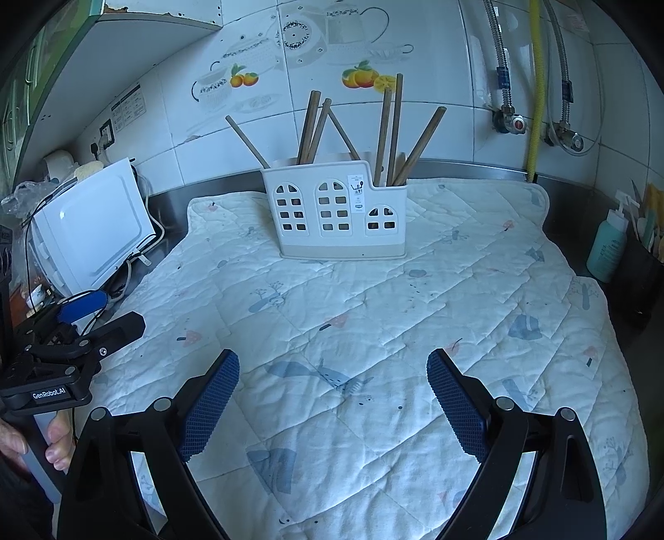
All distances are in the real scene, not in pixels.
the point at 399,108 to the point at 334,249 dist:
0.211 m
the point at 539,270 observed depth:
0.286 m
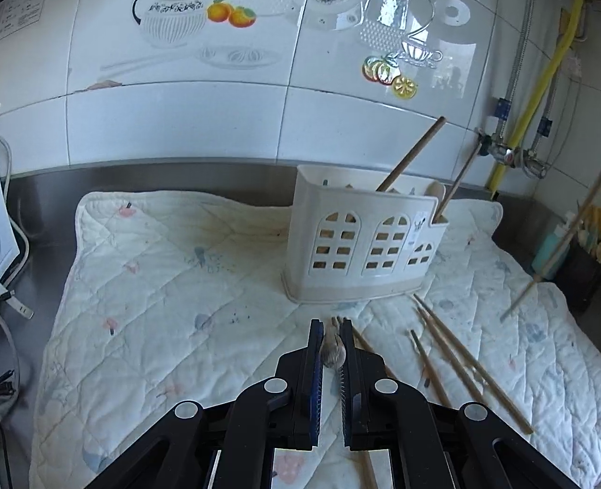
the point at 368,396 to the point at 565,306 dist:
0.555 m
the point at 368,396 observed depth:
0.071 m
